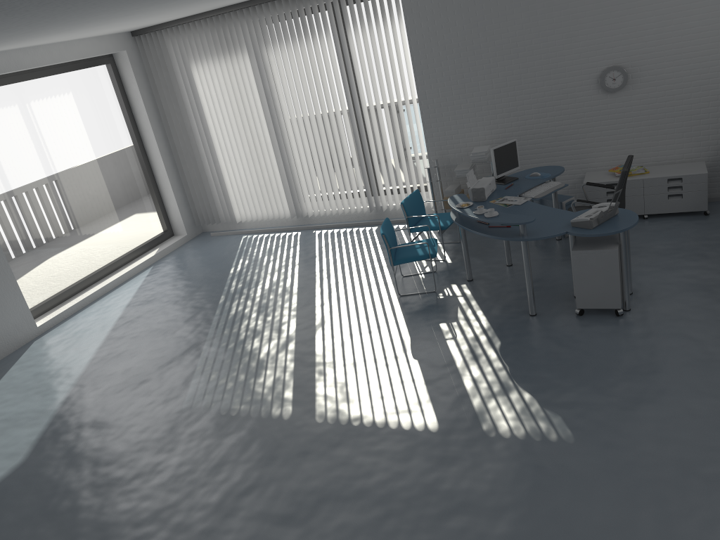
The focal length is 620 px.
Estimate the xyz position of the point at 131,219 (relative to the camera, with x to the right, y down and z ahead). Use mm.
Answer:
(-3442, -769, 9407)

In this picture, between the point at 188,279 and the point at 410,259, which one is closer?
the point at 410,259

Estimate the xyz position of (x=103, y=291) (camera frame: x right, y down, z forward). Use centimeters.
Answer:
(-349, 29, 846)

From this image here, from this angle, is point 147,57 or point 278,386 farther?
point 147,57

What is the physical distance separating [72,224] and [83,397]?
3.42 metres

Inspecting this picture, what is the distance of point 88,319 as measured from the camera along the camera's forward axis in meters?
7.72

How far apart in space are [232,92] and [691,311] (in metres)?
6.64

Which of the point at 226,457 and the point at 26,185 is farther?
the point at 26,185

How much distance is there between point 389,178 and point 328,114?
1271 millimetres

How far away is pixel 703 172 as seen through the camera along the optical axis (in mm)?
6532

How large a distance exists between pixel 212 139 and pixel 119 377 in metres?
4.40

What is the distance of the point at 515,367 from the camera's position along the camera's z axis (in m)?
4.82

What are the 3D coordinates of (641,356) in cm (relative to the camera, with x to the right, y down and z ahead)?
(208, 64, 460)

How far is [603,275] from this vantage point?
5.09 metres

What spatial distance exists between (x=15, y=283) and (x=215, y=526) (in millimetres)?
4852

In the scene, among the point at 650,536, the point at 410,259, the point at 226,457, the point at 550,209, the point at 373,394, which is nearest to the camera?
the point at 650,536

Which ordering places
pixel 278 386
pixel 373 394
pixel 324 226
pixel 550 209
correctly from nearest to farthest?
pixel 373 394 → pixel 278 386 → pixel 550 209 → pixel 324 226

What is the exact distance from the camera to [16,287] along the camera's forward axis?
24.0 ft

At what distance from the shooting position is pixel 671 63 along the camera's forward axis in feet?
21.7

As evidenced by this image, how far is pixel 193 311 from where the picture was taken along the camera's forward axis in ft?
23.8

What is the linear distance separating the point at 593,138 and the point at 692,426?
4269 mm

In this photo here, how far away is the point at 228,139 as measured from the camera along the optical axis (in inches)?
367

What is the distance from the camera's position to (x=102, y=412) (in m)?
5.52
